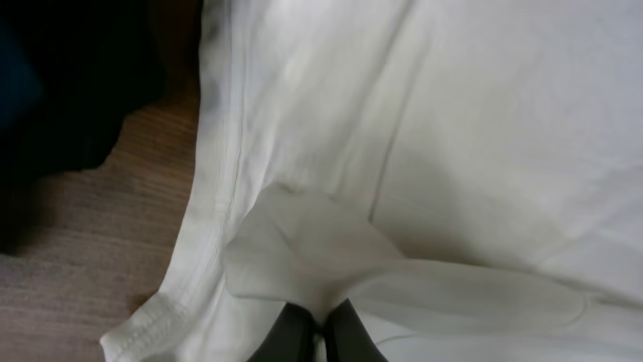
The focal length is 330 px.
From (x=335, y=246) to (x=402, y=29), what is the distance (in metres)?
0.119

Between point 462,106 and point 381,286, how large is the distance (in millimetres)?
110

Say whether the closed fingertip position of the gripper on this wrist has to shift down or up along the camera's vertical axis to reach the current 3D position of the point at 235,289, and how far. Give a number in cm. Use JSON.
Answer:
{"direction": "down", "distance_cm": 2.0}

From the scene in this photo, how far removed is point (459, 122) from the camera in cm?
18.3

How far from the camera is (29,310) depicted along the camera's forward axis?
0.484 ft

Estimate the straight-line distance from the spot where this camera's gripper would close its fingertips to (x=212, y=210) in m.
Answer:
0.083

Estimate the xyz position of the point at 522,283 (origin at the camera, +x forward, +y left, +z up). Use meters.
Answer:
(0.206, -0.128, -0.065)

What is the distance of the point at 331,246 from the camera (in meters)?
0.175

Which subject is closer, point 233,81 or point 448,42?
point 233,81

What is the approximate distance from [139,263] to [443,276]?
16.5 centimetres

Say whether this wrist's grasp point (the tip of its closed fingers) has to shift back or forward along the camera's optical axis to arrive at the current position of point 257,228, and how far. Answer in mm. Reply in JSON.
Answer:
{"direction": "forward", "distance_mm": 69}

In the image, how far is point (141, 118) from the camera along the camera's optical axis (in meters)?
0.146

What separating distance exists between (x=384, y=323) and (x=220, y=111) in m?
0.145

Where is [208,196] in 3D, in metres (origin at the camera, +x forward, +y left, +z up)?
(0.156, 0.054, -0.007)

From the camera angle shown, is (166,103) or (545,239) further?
(545,239)

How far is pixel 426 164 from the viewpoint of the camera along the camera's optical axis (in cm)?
18.2

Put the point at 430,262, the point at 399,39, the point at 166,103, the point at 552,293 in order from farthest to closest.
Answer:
the point at 552,293 → the point at 430,262 → the point at 399,39 → the point at 166,103

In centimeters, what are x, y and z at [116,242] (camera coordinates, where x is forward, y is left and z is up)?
(15.1, 9.6, -2.9)

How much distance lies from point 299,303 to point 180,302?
0.108m

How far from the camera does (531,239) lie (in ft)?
0.666

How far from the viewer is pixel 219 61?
0.149m

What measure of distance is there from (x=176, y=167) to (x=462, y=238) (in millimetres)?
163

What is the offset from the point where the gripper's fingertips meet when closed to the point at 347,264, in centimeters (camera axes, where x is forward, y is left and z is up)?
(8.2, -1.4, -1.1)

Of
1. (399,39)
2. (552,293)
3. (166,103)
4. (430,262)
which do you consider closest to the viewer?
(166,103)

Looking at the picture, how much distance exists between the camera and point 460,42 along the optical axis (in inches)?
6.93

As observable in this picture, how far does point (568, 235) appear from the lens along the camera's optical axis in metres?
0.207

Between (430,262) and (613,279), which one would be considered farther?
(613,279)
